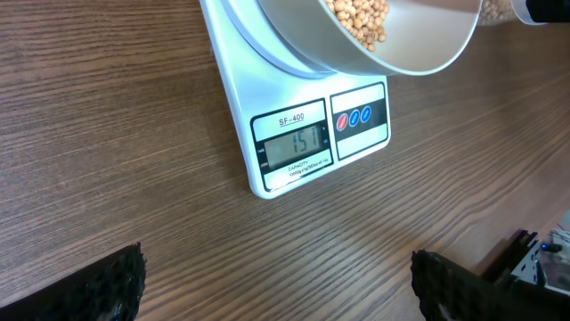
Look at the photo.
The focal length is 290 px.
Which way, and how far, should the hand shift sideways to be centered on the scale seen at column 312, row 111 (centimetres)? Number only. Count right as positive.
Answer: 2.0
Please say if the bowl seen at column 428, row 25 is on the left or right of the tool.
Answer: right
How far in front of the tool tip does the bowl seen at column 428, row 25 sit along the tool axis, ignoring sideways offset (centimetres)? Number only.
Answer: 15.4
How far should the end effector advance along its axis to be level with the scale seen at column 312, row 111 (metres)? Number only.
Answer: 0.142
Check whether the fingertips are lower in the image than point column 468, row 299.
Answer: no
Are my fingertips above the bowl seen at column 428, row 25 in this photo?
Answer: no
